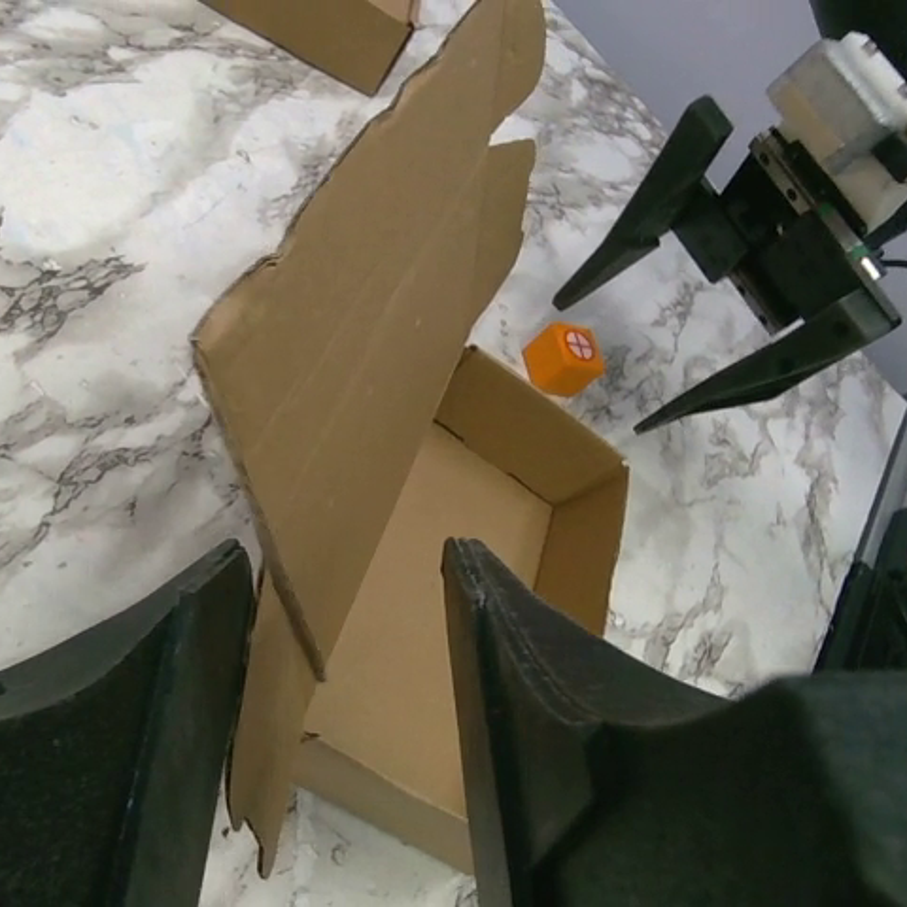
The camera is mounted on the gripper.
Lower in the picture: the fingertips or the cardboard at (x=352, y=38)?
the fingertips
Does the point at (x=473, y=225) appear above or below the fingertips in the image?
above
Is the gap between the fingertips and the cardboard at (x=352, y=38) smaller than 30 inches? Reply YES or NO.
YES
